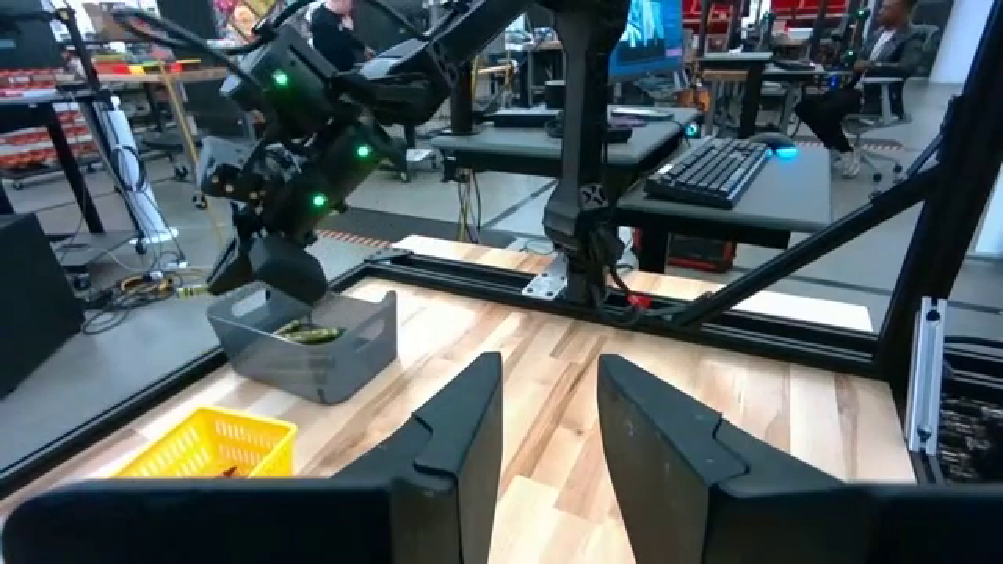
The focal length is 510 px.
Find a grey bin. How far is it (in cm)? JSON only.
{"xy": [322, 373], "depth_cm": 52.8}
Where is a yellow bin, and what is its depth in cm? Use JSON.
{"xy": [224, 439], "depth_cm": 46.7}
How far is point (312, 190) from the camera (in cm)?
44.0
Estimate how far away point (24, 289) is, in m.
2.077
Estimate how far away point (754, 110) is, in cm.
333.3
